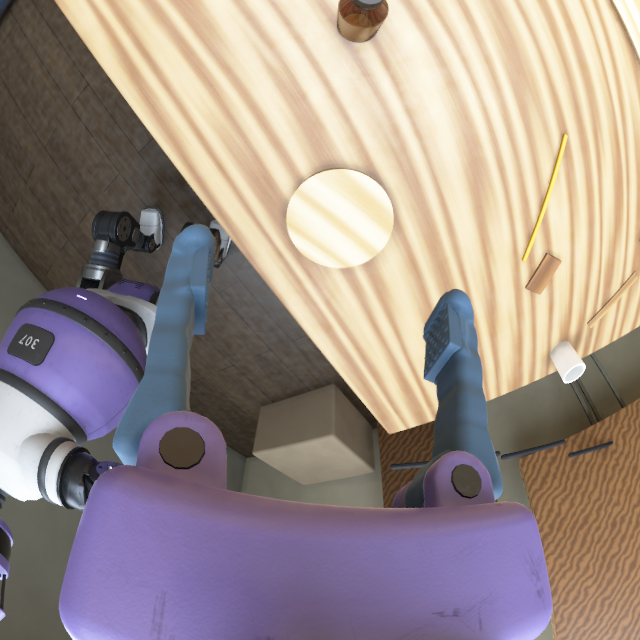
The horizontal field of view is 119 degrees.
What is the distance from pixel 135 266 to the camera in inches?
53.60

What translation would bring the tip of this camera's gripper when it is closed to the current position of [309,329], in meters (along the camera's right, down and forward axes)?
(-0.025, 0.037, 0.496)

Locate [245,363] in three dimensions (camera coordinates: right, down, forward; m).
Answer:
(-0.439, 0.256, 1.774)

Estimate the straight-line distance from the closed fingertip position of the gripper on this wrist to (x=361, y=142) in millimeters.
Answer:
363

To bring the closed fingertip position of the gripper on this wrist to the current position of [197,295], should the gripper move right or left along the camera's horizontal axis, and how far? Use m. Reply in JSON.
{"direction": "left", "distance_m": 0.043}

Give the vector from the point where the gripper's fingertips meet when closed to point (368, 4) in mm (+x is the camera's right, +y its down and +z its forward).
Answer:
(41, -276, 42)

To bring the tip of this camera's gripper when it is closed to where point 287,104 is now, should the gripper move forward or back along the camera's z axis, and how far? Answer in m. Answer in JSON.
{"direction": "forward", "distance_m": 0.230}

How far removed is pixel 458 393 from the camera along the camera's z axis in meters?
0.090

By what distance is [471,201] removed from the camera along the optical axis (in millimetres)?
443

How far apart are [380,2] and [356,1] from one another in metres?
0.023

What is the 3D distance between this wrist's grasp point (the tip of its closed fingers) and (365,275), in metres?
0.423

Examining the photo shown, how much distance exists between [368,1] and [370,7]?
0.035ft

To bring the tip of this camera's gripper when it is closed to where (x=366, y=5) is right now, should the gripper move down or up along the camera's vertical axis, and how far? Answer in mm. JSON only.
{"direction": "up", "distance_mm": 278}

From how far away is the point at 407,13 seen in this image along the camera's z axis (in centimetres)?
26.3

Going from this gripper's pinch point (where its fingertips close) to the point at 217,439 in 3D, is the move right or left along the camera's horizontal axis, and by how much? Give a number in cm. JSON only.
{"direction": "left", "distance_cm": 2.4}

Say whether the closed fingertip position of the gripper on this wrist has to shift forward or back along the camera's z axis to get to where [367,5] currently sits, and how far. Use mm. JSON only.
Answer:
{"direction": "forward", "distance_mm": 45}

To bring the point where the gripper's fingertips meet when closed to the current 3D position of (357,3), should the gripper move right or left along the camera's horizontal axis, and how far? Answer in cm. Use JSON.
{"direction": "right", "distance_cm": 3.2}

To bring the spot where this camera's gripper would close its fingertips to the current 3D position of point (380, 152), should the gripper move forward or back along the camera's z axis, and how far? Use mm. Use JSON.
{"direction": "forward", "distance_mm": 272}

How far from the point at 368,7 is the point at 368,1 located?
0.034 ft

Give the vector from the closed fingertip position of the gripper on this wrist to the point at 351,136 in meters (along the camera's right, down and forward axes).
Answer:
(0.042, -0.250, 0.259)
